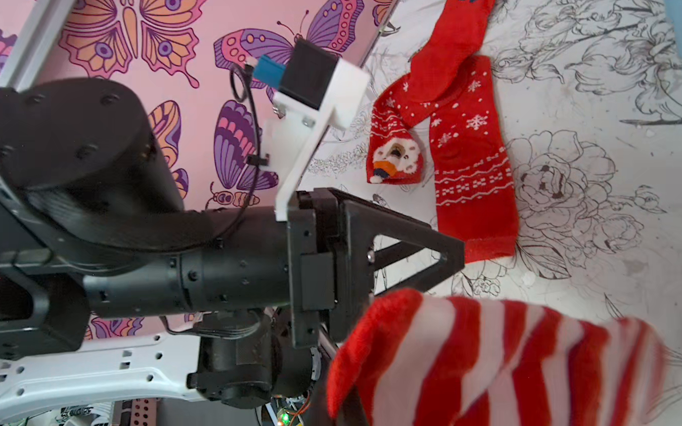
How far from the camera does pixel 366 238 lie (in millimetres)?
175

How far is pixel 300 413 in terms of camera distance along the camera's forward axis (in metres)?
0.402

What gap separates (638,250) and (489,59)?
0.814ft

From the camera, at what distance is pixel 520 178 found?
341 millimetres

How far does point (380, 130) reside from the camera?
0.461 m

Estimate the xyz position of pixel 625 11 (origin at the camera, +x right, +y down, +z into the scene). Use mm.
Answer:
(270, -179, 327)

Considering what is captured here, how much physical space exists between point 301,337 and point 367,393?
95 mm

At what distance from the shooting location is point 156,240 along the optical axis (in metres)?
0.151

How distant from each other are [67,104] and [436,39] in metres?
0.454

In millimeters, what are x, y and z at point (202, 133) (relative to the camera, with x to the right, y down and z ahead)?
(-234, -126, 567)

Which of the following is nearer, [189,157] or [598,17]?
[598,17]

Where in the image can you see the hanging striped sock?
(487, 391)

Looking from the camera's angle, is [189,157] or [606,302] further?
[189,157]

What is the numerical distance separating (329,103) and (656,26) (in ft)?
1.066

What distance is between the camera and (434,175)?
1.350 ft

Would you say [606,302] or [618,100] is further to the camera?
[618,100]

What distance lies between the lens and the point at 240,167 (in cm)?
62.7

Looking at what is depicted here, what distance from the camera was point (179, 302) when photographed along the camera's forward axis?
0.595ft
